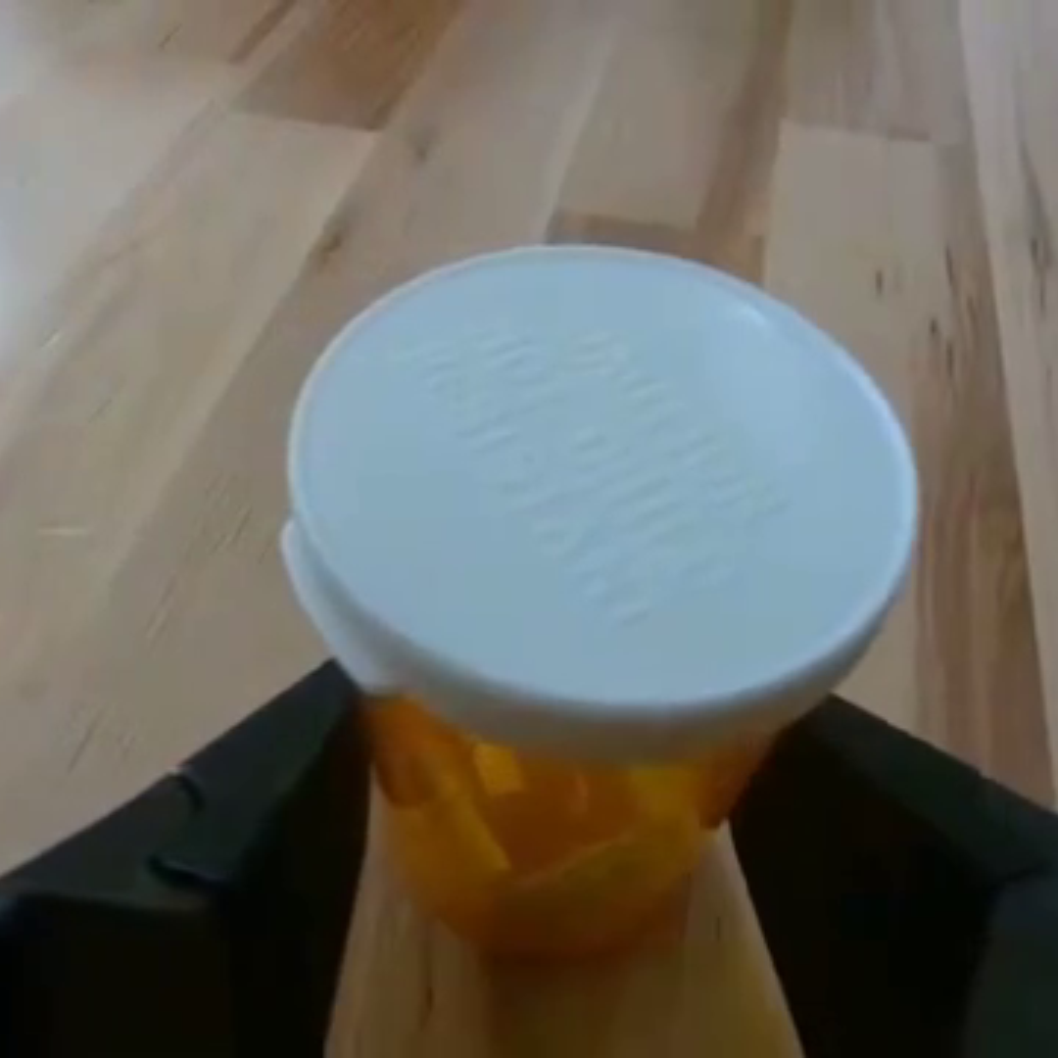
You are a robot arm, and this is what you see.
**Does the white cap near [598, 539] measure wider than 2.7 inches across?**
Nope

